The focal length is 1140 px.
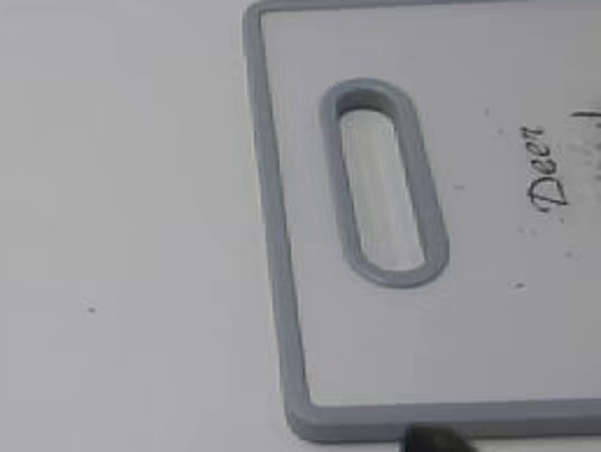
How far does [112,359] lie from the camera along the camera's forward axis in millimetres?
408

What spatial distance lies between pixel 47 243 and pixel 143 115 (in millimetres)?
81

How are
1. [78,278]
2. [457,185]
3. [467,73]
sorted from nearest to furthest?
[78,278] → [457,185] → [467,73]

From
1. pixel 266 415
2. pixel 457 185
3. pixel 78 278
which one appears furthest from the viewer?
pixel 457 185

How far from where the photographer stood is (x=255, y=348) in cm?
41.5

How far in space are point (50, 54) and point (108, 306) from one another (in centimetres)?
14.8

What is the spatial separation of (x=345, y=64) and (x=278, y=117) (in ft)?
0.151

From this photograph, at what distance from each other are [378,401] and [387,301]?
0.142 ft

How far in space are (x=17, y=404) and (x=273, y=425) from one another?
3.53 inches

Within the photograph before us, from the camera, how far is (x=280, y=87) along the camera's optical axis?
0.502 m

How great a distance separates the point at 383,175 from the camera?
47.3 cm

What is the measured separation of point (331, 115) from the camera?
0.488 metres

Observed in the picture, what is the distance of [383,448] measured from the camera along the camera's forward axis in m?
0.392

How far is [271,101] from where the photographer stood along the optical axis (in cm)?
49.7

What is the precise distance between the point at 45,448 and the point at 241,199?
133 mm

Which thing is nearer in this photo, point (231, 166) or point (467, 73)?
point (231, 166)

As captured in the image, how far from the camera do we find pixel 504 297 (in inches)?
17.08

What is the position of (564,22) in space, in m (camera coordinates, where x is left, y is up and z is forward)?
(-0.119, 0.093, 0.540)

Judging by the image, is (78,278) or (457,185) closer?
(78,278)

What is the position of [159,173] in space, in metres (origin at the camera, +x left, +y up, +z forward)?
(0.058, 0.022, 0.469)

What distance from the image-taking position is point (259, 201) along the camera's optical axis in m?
0.462

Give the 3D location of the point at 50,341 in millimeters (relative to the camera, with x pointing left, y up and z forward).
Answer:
(91, -42, 411)

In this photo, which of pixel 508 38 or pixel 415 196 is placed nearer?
pixel 415 196
